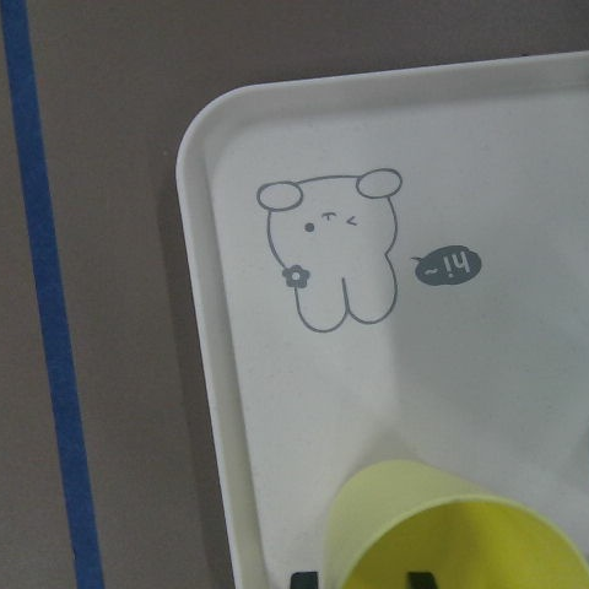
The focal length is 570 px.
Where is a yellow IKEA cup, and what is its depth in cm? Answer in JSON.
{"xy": [403, 518], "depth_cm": 17.0}
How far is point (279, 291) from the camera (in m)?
0.230
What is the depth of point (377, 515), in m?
0.180
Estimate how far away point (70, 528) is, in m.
0.219
